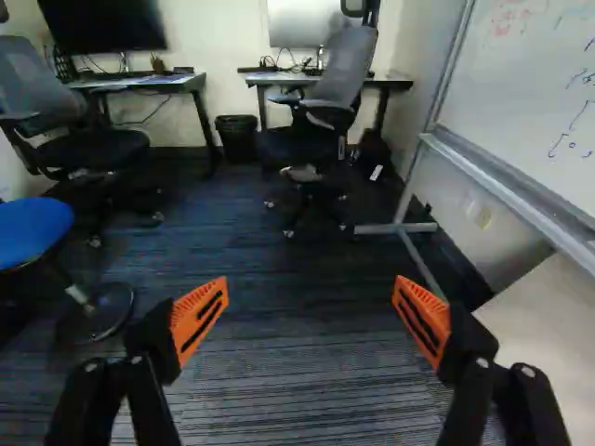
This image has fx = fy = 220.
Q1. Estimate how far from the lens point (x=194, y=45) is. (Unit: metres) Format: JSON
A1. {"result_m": 1.78}

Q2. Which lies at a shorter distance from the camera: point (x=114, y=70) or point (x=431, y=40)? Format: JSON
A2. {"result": "point (x=431, y=40)"}

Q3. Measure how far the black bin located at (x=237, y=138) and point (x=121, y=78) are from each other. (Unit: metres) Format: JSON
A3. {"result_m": 0.92}

